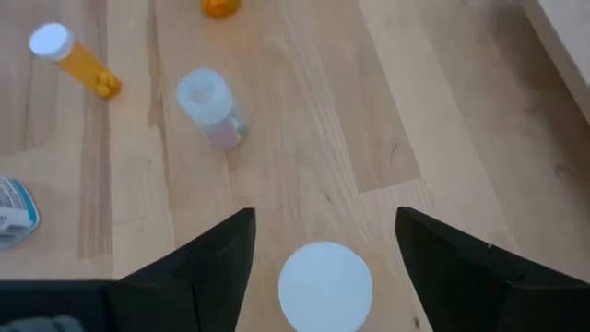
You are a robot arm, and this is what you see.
If someone pokes the left side of the white bottle at [204, 93] from the camera's perspective, does it slide farther or closer with respect to the small orange bottle at [53, 45]?
farther
If the arm must grab whichever item is horizontally nearer the right edge of the image, which does it take, the white bottle at [204, 93] or the small orange bottle at [53, 45]?
the white bottle
